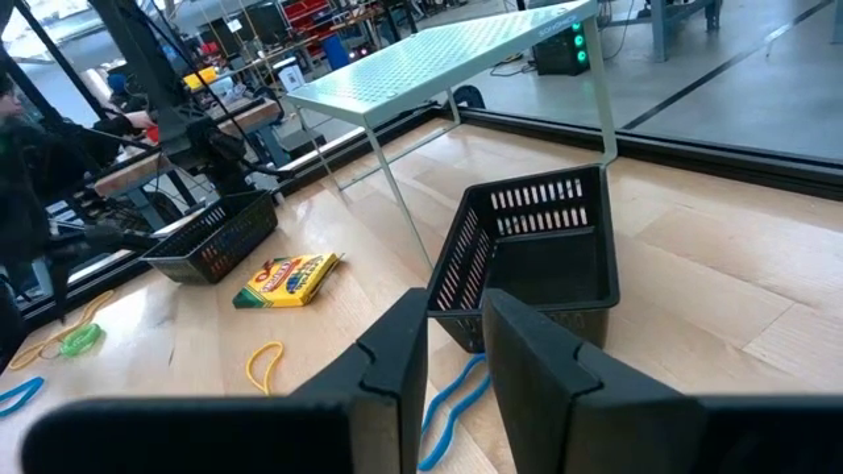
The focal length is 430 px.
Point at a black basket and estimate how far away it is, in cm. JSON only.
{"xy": [528, 248], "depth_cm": 35.8}
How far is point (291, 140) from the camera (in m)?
2.453
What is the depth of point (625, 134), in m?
0.429
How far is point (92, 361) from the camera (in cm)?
47.2
